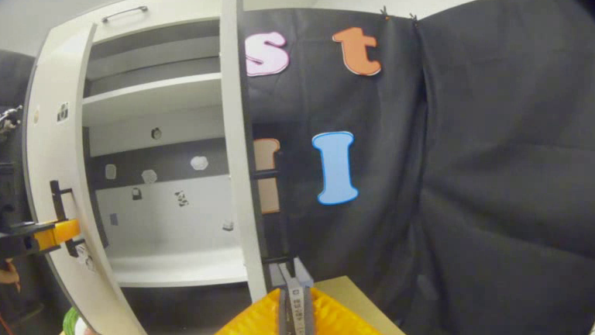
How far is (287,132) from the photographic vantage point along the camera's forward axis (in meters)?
0.800

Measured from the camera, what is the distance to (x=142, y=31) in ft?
1.377

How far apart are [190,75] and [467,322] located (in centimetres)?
137.8

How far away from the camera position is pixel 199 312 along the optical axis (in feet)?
1.804

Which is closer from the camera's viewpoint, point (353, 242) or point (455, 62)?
point (455, 62)

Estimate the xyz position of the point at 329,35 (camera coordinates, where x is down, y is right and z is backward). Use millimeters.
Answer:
(-527, 115, -752)

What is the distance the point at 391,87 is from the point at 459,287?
2.804ft

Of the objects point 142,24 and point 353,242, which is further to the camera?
point 353,242

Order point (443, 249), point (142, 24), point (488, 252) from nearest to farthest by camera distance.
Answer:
point (142, 24) < point (488, 252) < point (443, 249)

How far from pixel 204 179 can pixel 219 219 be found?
14.7 cm

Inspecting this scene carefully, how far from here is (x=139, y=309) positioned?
0.488m

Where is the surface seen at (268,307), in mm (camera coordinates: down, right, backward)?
(81, -15, -108)

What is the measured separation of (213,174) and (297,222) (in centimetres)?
34.6

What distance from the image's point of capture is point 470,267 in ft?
2.032

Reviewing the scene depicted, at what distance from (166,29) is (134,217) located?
629mm

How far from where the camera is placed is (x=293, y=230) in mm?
849

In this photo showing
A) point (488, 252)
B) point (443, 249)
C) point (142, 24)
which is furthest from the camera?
point (443, 249)

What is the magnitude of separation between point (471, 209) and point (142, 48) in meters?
1.105

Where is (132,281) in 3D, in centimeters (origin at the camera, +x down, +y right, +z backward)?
(28.1, -37.3, -41.0)

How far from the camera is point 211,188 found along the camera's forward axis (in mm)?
718

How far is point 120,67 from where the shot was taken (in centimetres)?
57.6

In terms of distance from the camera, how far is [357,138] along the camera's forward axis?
827mm
